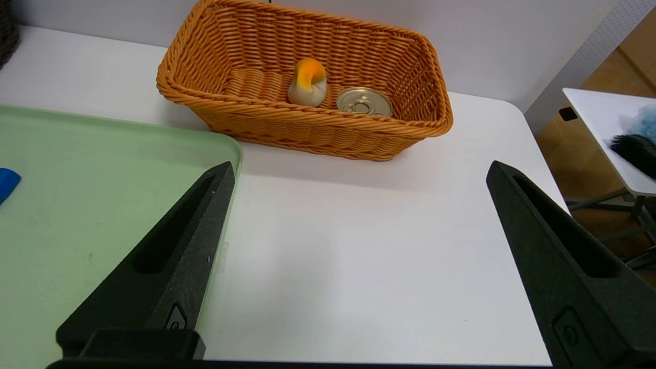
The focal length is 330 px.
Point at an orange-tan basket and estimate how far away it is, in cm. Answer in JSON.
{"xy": [317, 136], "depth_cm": 36.1}
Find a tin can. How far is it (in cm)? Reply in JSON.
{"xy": [364, 100], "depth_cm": 40.0}
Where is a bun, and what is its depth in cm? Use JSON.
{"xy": [307, 82], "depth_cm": 39.8}
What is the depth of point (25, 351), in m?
0.236
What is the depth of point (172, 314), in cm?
8.0
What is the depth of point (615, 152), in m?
0.916
